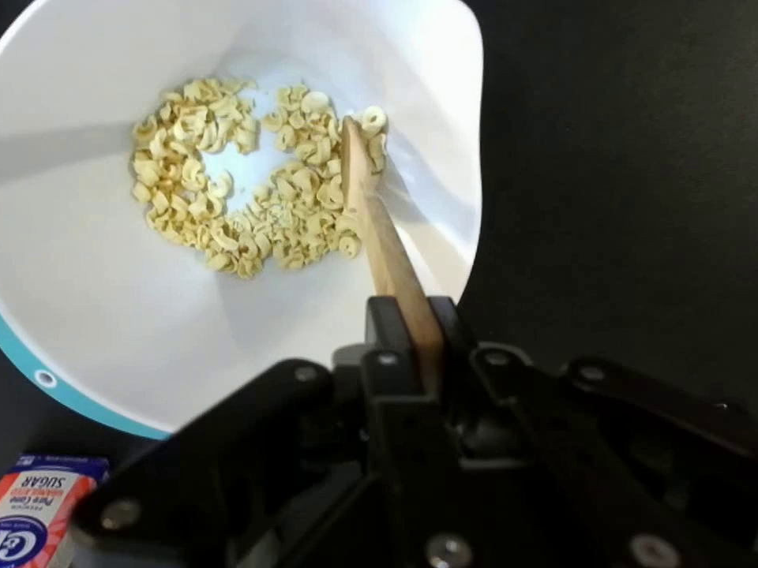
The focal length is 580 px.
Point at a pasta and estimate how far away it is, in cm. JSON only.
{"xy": [294, 226], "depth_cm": 46.2}
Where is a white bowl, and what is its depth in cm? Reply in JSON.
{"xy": [136, 332], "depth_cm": 42.4}
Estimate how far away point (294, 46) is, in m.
0.370
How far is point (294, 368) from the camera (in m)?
0.122
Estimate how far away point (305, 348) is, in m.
0.425
